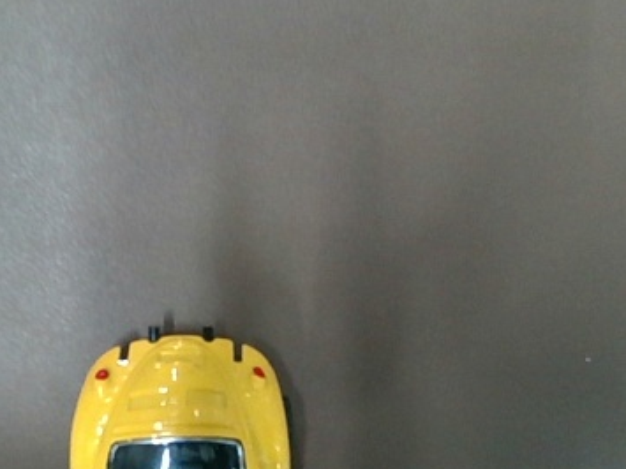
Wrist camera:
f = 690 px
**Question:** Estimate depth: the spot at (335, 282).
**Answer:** about 16.0 centimeters

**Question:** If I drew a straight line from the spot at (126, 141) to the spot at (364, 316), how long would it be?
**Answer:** about 6.8 centimeters

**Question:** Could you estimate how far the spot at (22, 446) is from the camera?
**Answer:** about 14.8 centimeters

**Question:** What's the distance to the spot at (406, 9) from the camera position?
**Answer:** about 16.1 centimeters

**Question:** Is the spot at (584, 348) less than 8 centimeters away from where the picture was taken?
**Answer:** no

